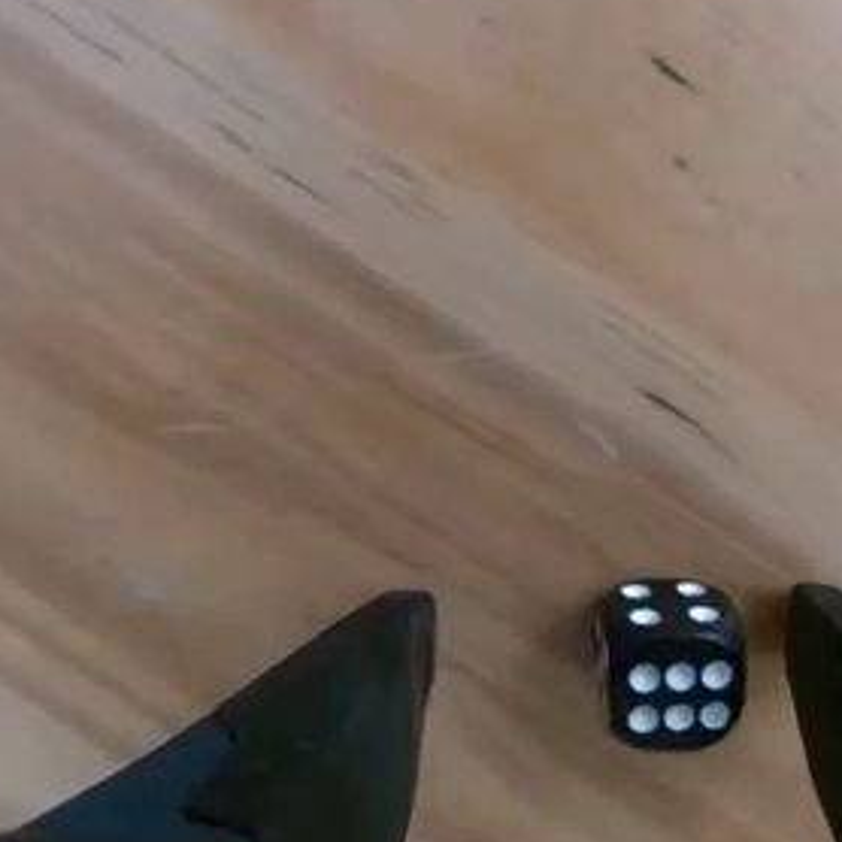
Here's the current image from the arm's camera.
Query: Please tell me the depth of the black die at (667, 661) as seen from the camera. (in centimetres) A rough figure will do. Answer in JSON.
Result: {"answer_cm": 10}
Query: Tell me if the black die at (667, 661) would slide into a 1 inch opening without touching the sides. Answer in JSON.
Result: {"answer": true}
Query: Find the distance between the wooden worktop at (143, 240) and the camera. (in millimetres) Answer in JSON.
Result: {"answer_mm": 94}
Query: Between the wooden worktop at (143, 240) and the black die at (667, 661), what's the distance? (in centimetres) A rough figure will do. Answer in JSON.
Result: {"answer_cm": 7}
